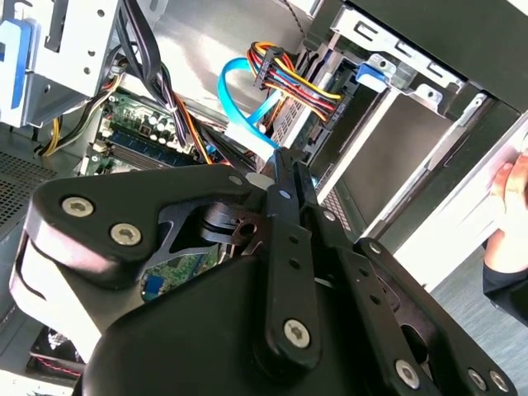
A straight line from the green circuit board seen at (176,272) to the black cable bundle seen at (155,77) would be 11.1 in long.
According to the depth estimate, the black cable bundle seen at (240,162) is 11.6 in from the camera.
